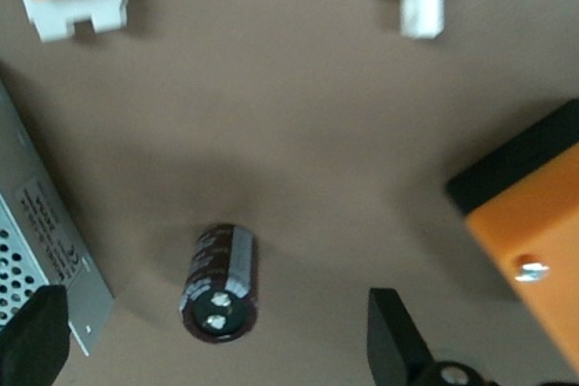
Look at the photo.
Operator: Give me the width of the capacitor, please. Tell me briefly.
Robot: Something like 0.026 m.
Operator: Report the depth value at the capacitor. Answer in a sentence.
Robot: The capacitor sits about 0.196 m away.
